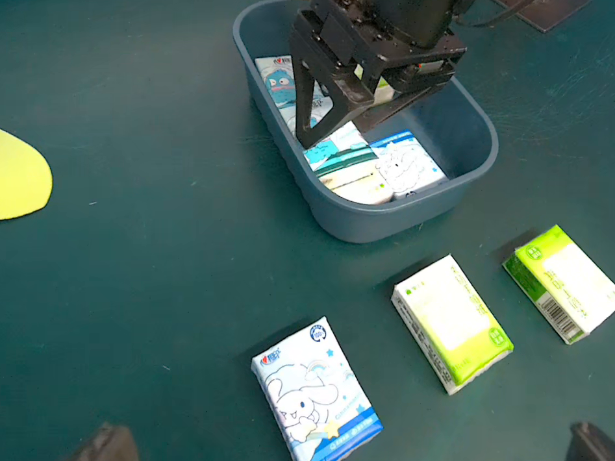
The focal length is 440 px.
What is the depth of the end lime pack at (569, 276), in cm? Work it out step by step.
Physical span ≈ 5.3 cm
Opposite edges: (536, 306), (590, 259)
Apparent span = sqrt((590 - 536)^2 + (306 - 259)^2) = 72 px
Depth = focal length * physical span / apparent span = 440 * 5.3 / 72 = 32.4 cm
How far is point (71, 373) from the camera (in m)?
0.265
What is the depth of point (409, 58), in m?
0.243
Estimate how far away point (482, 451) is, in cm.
27.1
